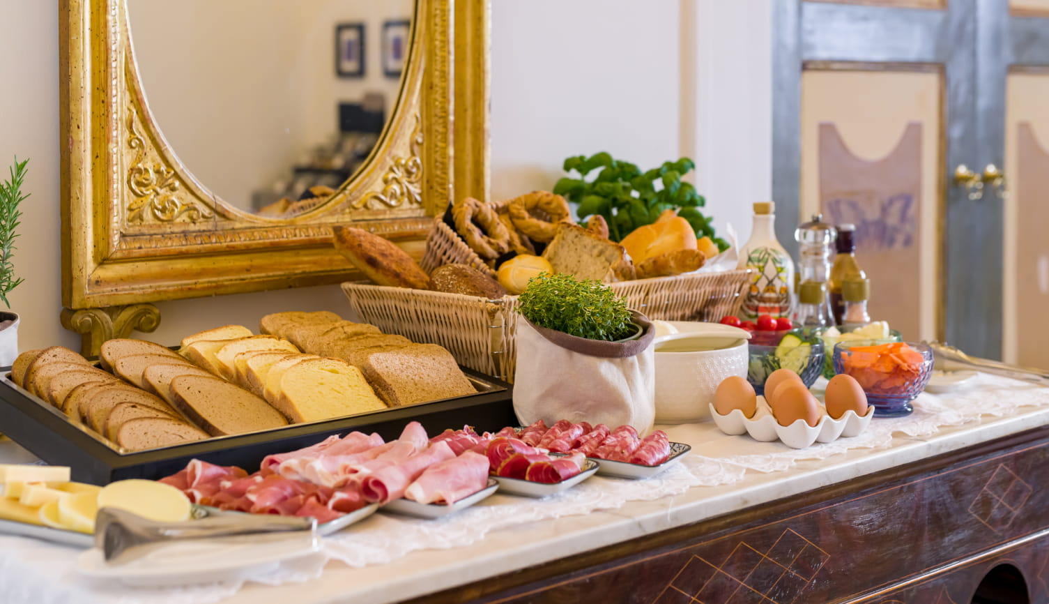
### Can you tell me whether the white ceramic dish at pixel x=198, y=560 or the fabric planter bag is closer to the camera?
white ceramic dish

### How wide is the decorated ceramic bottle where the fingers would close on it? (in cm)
7

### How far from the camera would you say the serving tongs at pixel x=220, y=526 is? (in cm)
121

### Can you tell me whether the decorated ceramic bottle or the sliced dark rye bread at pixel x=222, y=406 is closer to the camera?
sliced dark rye bread

